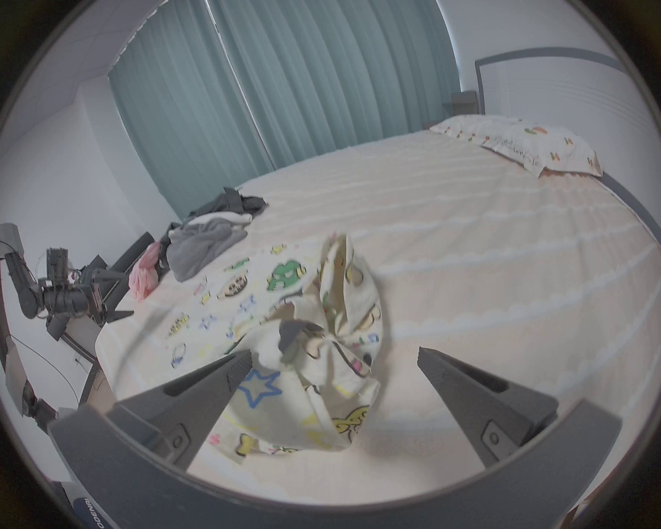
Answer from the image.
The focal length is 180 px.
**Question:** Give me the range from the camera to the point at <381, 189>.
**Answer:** Roughly 37.0 centimeters

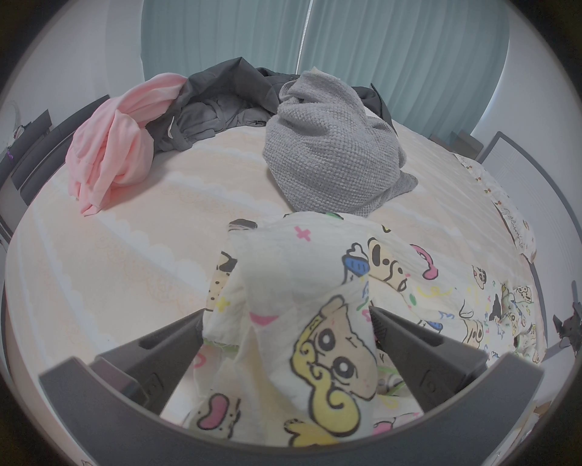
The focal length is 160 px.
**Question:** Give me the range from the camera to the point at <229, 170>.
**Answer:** Roughly 16.3 centimeters

